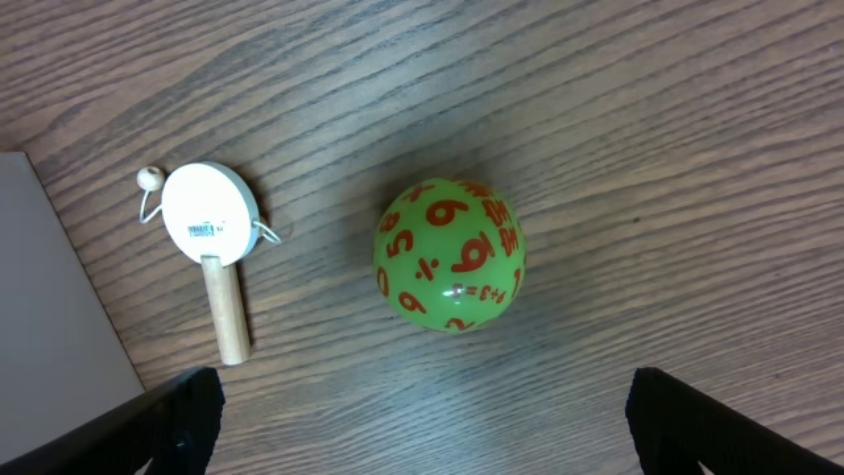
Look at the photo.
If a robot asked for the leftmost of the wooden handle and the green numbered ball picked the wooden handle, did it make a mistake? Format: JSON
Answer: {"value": "no"}
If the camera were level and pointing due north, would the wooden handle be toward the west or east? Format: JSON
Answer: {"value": "west"}
